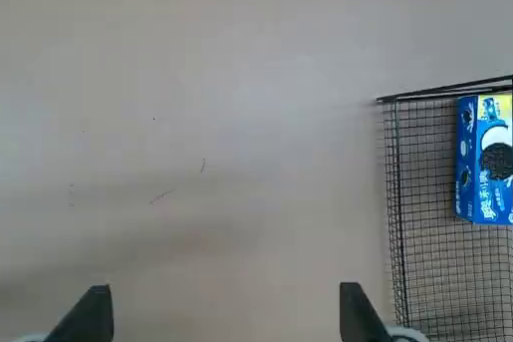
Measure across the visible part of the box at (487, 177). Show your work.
Real size ≈ 17.1 cm
Endpoints: (486, 223), (490, 94)
Size in pixels = √((490 - 486)² + (223 - 94)²) = 129 px
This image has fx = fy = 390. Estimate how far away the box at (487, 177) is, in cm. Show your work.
Depth = focal length × real size / size in pixels = 390 × 17.1 / 129 = 51.7 cm
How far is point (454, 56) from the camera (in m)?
0.559
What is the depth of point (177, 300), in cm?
57.3
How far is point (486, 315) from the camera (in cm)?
58.2
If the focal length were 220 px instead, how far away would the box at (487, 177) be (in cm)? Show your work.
Depth = focal length × real size / size in pixels = 220 × 17.1 / 129 = 29.2 cm
